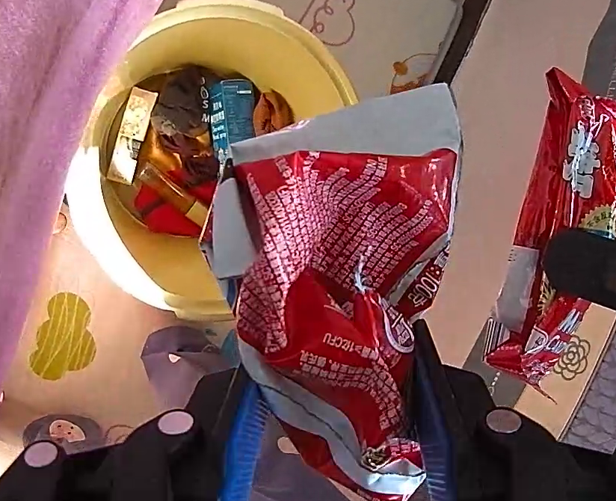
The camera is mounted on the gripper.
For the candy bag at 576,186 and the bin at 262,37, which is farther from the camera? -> the bin
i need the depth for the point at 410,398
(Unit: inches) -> about 3.7 inches
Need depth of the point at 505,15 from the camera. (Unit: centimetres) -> about 63.3 centimetres
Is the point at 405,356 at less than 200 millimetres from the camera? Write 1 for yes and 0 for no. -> 1
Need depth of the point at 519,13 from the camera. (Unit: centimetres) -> about 59.9 centimetres
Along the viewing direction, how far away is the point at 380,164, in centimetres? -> about 9.3 centimetres
